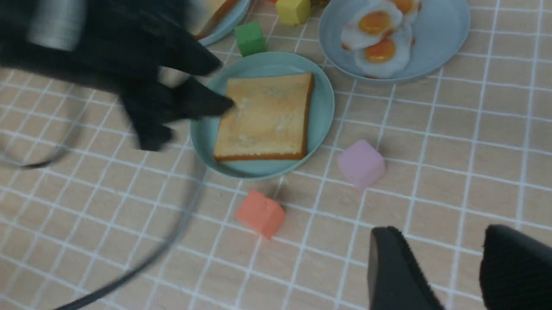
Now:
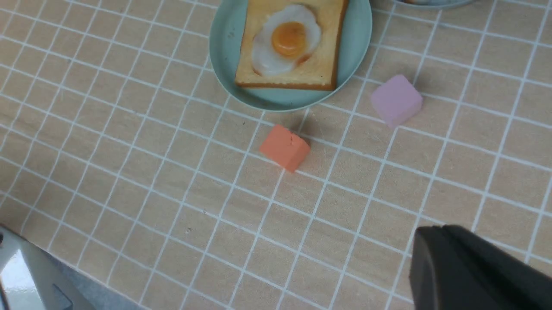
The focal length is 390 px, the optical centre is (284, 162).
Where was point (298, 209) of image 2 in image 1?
[276, 276]
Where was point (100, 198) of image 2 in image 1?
[74, 280]
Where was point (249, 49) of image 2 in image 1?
[225, 127]
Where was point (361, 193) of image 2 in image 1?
[337, 256]
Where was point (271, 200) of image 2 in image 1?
[248, 270]
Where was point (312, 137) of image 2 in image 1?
[287, 204]
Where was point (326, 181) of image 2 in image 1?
[302, 246]
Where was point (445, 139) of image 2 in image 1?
[411, 198]
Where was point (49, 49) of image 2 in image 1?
[39, 137]
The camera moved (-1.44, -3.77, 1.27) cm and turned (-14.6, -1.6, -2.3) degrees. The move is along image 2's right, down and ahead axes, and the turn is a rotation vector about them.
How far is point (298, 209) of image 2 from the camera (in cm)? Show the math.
Same point in image 1: (276, 276)
Lens distortion: small
Corrected for the turn = (276, 276) rotated by (14.6, 1.6, 2.3) degrees = (285, 173)
Disparity in y = 173 - 209 = -36 px
Pixels from centre = 173 - 162 = 11 px
Depth = (focal length · move down - pixels from centre · move ahead) / disparity = (390 · (-3.77) - 11 · 1.27) / (-36) = (-1470.3 - 13.97) / (-36) = -1484.27 / (-36) = 41.2 cm
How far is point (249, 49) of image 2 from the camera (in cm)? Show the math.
Same point in image 1: (225, 127)
Lens distortion: small
Corrected for the turn = (225, 127) rotated by (14.6, 1.6, 2.3) degrees = (237, 20)
Disparity in y = 20 - 49 = -29 px
Pixels from centre = 20 - 162 = -142 px
Depth = (focal length · move down - pixels from centre · move ahead) / disparity = (390 · (-3.77) - (-142) · 1.27) / (-29) = (-1470.3 - (-180.34)) / (-29) = -1289.96 / (-29) = 44.5 cm
